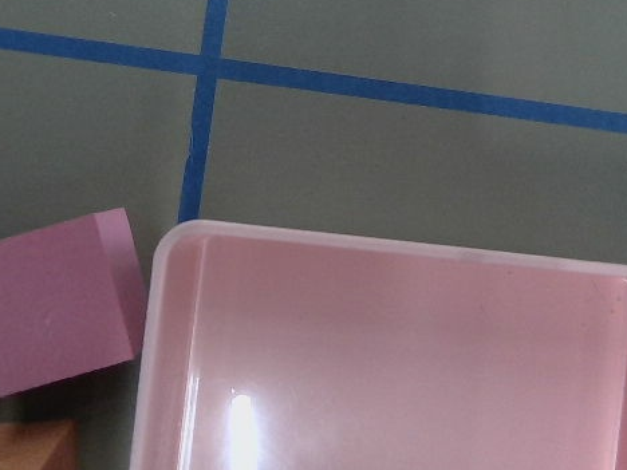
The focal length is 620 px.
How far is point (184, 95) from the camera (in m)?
0.30
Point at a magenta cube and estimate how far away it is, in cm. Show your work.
Location: (44, 300)
Endpoints: (34, 231), (74, 376)
Size in pixels = √((74 − 34)² + (376 − 231)²) = 150 px
Actual size ≈ 6.0 cm
Depth = focal length × actual size ÷ size in pixels = 620 × 6.0 ÷ 150 = 24.8 cm
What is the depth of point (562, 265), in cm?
21.7
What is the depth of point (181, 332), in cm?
28.9
